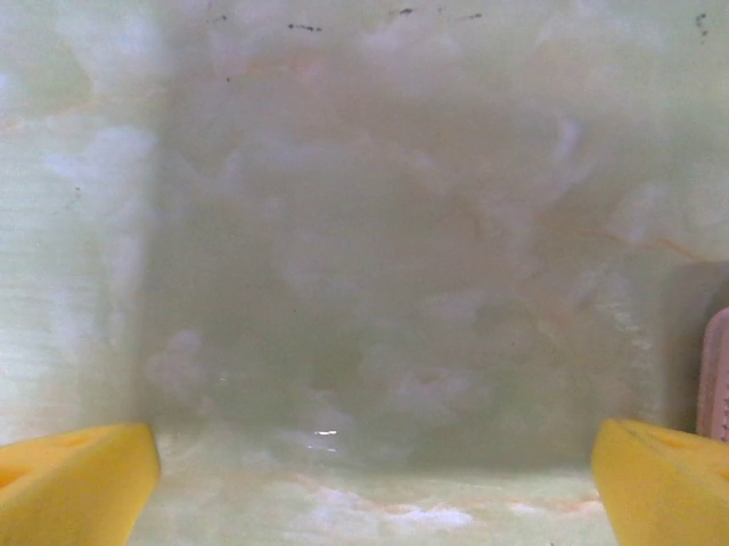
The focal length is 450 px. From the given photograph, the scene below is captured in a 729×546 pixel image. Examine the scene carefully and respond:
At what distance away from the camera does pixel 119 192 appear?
0.263ft

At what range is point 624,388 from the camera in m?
0.092

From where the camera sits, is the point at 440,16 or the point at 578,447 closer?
the point at 440,16

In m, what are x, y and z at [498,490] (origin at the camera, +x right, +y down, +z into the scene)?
(0.029, 0.048, 0.097)

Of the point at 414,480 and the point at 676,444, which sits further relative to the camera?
the point at 414,480

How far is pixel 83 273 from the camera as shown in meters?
0.083

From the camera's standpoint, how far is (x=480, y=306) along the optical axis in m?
0.087

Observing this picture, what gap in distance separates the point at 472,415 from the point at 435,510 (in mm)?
24

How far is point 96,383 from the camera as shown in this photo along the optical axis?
89mm

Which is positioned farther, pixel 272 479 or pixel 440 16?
pixel 272 479

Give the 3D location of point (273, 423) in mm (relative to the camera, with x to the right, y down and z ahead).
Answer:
(-19, 31, 92)

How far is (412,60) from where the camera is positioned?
0.076 metres

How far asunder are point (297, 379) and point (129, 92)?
60 millimetres

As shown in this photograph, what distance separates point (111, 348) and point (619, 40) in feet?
0.357

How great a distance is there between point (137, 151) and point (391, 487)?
0.274ft

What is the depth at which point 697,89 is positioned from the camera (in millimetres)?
78

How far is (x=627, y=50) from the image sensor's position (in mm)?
76

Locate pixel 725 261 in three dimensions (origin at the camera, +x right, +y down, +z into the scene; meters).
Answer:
(0.070, -0.002, 0.086)

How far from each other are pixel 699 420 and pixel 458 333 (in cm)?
5.3

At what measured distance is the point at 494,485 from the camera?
3.80 inches

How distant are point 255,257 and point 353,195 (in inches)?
0.85
